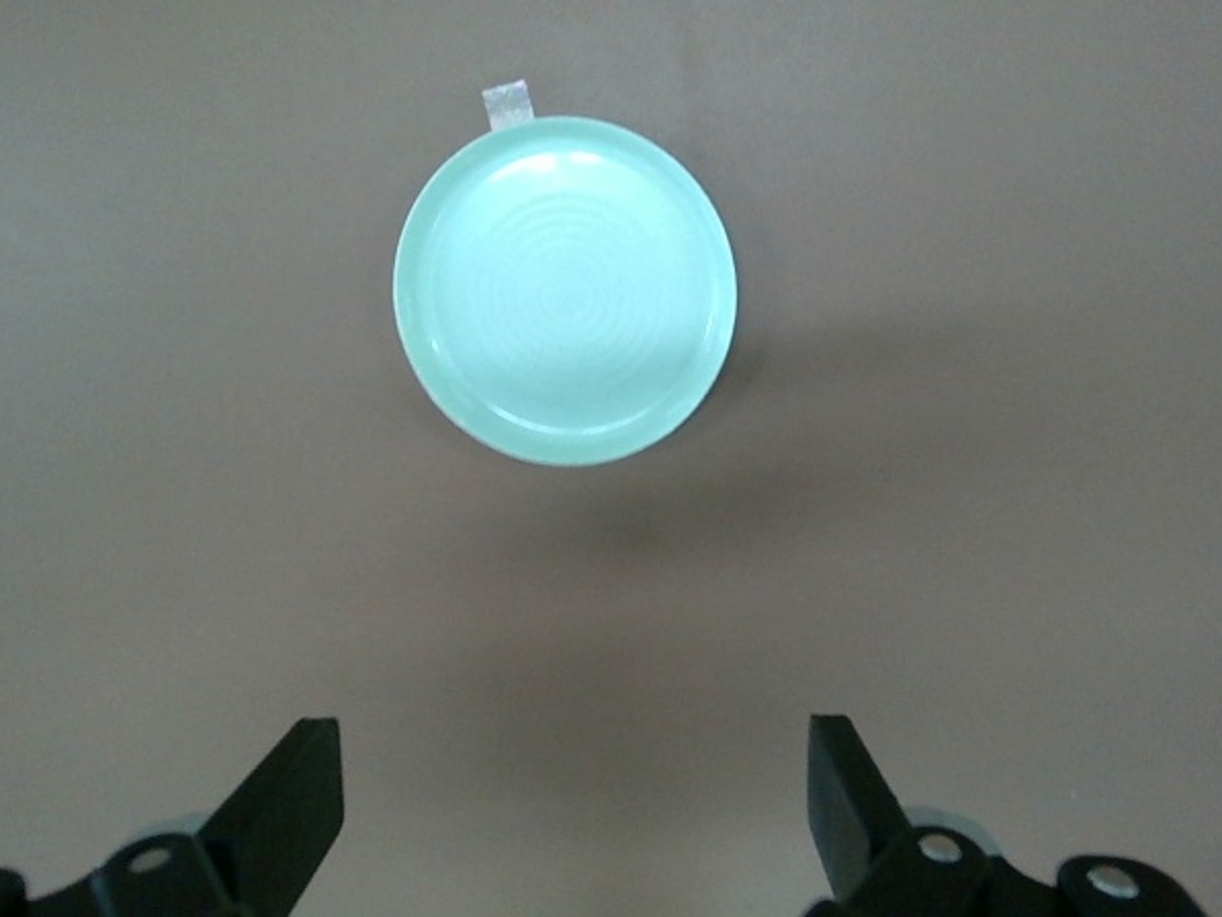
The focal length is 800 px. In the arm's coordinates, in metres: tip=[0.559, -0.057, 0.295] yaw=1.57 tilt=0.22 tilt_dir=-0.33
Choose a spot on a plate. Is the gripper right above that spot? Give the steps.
Plate: pixel (565, 277)
Where the gripper would land: (642, 391)
Offset right in the picture ≈ -0.041 m
Offset up in the picture ≈ 0.064 m
Picture right, in the arm's axes = (cos(yaw), sin(yaw)) = (cos(1.57), sin(1.57)) = (0.001, 1.000)
Picture up, in the arm's axes = (-sin(yaw), cos(yaw)) = (-1.000, 0.001)
Move = offset right * picture right + offset up * picture up = -0.041 * (0.001, 1.000) + 0.064 * (-1.000, 0.001) = (-0.064, -0.041) m
New position = tip + move = (0.559, -0.057) + (-0.064, -0.041) = (0.495, -0.098) m
Length of the move = sqrt((-0.064)^2 + (-0.041)^2) = 0.076 m
Lined up (within 0.02 m)? 0.076 >= 0.02, so no
